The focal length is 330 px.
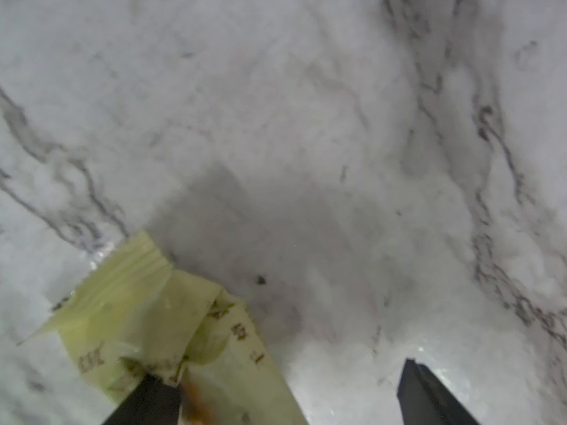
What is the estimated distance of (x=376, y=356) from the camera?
0.346 feet

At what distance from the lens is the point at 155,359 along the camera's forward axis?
0.07 meters

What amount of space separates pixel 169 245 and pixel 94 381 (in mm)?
34

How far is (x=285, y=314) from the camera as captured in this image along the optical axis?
101mm

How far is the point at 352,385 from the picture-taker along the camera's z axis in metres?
0.11

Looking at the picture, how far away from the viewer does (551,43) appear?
0.09 m

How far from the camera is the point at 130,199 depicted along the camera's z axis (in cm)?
9.1

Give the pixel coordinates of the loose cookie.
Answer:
(232, 383)

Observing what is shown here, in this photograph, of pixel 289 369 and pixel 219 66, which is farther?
pixel 289 369

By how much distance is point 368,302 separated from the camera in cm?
10.1

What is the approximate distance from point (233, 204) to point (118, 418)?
0.05 metres

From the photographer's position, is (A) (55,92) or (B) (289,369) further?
(B) (289,369)

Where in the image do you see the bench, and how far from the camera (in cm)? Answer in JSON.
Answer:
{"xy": [263, 68], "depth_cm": 8.5}

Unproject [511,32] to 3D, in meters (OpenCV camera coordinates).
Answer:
(0.061, -0.046, 0.086)

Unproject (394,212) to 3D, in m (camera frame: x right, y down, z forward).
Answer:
(0.032, 0.000, 0.096)

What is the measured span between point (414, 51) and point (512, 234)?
0.06 m

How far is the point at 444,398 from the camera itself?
0.256 ft

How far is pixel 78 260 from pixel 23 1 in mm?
63
